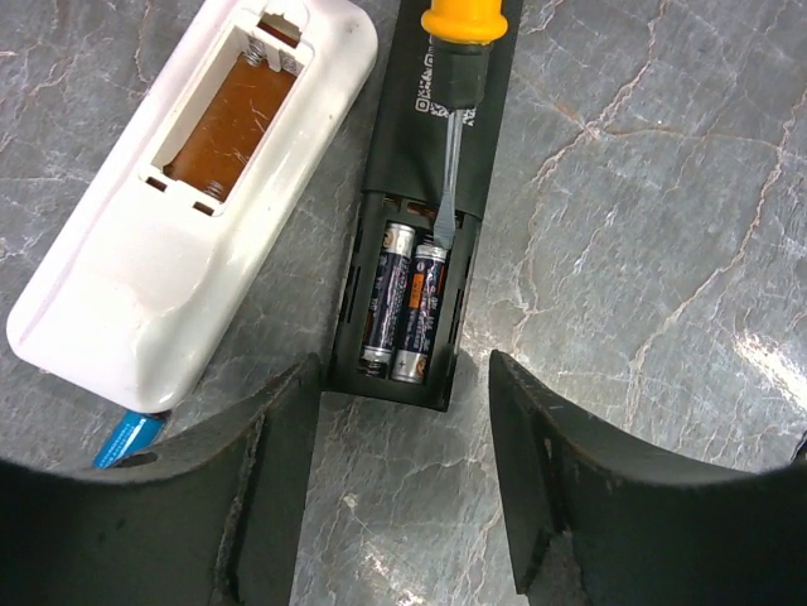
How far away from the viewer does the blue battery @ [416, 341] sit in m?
roughly 0.15 metres
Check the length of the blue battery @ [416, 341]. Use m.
roughly 0.04 metres
